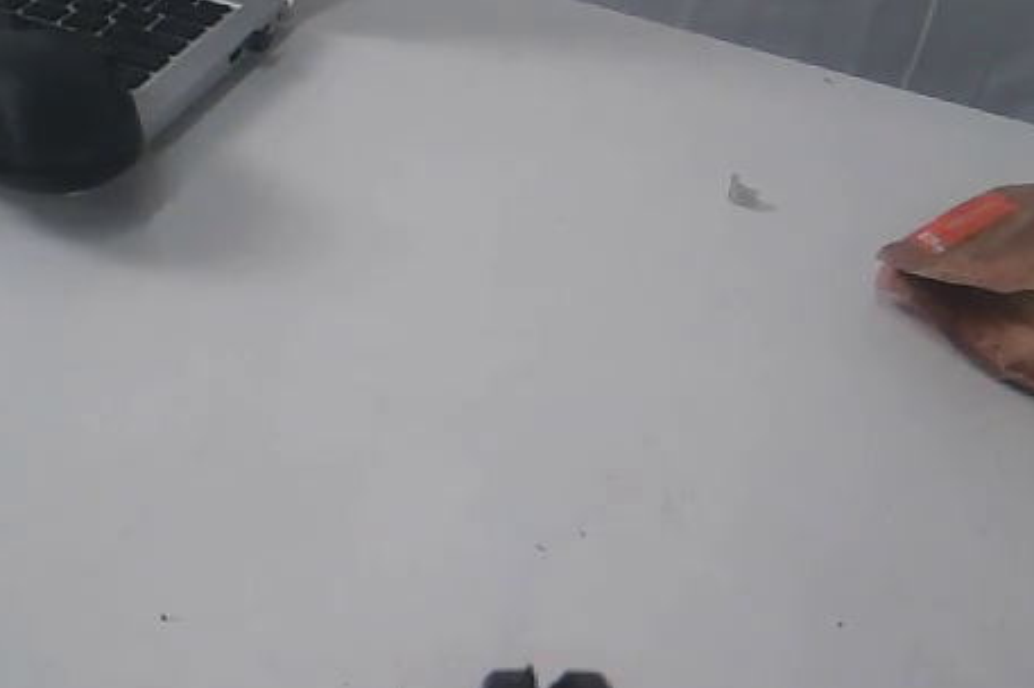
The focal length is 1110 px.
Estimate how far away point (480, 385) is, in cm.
39.0
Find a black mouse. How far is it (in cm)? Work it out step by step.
Position in the image: (35, 105)
Edge pixels: (29, 29), (41, 192)
Span in pixels = √((41 - 29)² + (192 - 29)²) = 163 px
Physical span ≈ 5.9 cm
Distance = focal length × physical span / span in pixels = 1110 × 5.9 / 163 = 40.2 cm
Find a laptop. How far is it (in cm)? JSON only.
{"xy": [80, 14], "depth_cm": 50.6}
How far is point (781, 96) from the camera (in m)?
0.638
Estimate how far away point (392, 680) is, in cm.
29.1
